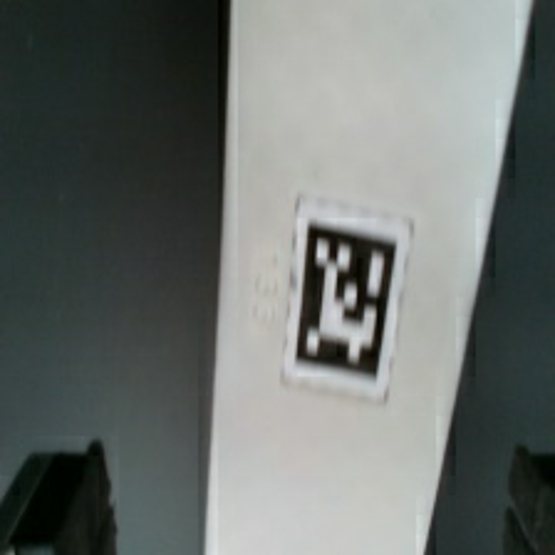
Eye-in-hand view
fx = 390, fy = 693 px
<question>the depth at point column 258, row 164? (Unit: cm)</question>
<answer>I'd estimate 8.1 cm.</answer>
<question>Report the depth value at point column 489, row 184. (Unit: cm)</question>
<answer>The depth is 8.2 cm.</answer>
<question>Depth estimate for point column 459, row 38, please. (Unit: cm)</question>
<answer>It's 7.6 cm away.</answer>
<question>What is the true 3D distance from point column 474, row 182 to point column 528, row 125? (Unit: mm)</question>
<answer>About 44 mm.</answer>
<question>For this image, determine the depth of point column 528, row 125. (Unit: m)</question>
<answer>About 0.111 m.</answer>
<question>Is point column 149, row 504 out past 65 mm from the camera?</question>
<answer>Yes.</answer>
